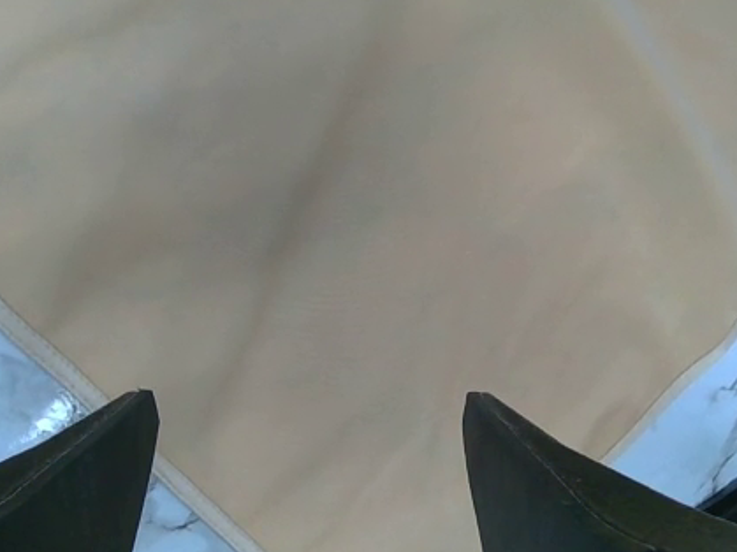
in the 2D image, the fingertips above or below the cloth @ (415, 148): below
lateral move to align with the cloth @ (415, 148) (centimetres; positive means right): 3.8
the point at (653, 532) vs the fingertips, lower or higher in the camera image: lower
